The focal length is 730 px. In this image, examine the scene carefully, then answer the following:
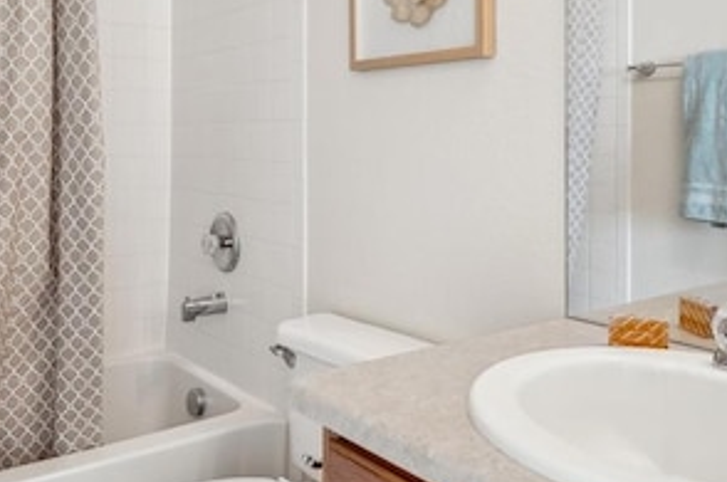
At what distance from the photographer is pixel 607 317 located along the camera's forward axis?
3.92ft

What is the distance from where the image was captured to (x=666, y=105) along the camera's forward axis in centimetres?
112

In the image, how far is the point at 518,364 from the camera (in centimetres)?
91

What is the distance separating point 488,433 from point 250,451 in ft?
3.84

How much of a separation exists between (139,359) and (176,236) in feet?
1.34

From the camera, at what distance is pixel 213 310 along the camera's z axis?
2130 millimetres

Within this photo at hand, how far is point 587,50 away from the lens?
3.90 ft

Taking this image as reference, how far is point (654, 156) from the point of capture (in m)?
1.16

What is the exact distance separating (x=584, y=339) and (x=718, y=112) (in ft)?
1.22

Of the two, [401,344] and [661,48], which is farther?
[401,344]

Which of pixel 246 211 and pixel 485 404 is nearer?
pixel 485 404

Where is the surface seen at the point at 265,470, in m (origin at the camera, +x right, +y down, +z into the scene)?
(-0.24, 0.54, 1.83)

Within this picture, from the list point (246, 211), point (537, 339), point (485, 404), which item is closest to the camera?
point (485, 404)

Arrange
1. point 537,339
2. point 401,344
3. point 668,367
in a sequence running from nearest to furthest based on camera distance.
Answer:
point 668,367
point 537,339
point 401,344

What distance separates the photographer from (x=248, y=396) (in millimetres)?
2021

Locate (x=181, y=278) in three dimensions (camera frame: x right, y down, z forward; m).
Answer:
(-0.60, 0.11, 2.38)

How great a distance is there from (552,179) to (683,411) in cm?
46

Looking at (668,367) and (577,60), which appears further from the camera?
(577,60)

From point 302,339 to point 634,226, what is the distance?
699 millimetres

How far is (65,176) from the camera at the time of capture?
1.56 meters

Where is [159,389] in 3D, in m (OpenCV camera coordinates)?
(-0.67, 0.47, 2.40)

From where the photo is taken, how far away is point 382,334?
1.54 metres

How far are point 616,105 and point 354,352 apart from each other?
661mm
